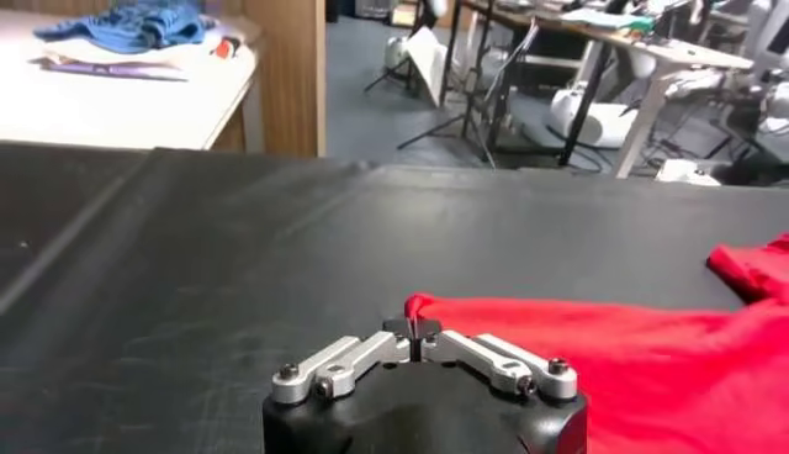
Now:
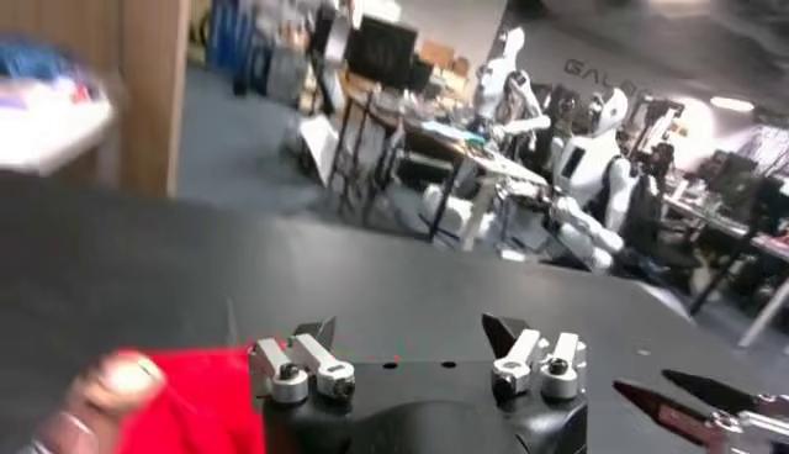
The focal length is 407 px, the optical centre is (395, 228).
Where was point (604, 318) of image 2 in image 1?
out of view
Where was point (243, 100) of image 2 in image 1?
[335, 24]
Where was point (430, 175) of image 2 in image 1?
[552, 78]
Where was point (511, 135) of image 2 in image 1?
[671, 8]
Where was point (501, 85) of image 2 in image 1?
out of view
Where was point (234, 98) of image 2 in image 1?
[328, 24]
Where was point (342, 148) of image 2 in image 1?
[451, 62]
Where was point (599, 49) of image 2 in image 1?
out of view
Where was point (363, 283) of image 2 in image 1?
[659, 264]
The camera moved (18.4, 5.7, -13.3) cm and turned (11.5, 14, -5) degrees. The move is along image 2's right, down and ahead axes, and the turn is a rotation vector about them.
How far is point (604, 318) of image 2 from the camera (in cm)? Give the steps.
Same point in image 1: out of view, so can't triangulate
Estimated depth ≈ 67.3 cm
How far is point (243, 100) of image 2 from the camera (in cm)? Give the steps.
Same point in image 1: (335, 24)
Lens distortion: small
Without the rotation = (335, 24) rotated by (-11.5, -14, 5) degrees = (251, 101)
Disparity in x = 251 - 243 = 8 px, too small to triangulate
Estimated depth ≈ 523.3 cm
